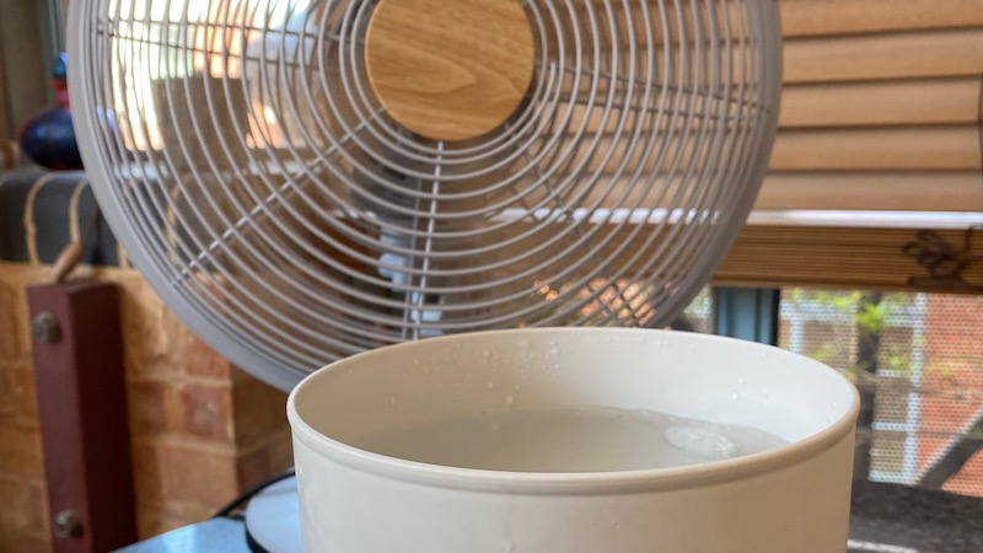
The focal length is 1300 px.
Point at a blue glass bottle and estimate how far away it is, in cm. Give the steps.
Position in the image: (53, 128)
Edges: (49, 167), (62, 53)
Size in pixels = sqrt((62 - 49)^2 + (167 - 53)^2) = 115 px
Physical size ≈ 13.0 cm
Distance from the camera = focal length * physical size / size in pixels = 1300 * 13.0 / 115 = 147.0 cm
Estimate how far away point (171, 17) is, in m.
1.021
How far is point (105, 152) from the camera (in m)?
1.033
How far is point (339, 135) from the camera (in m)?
1.033
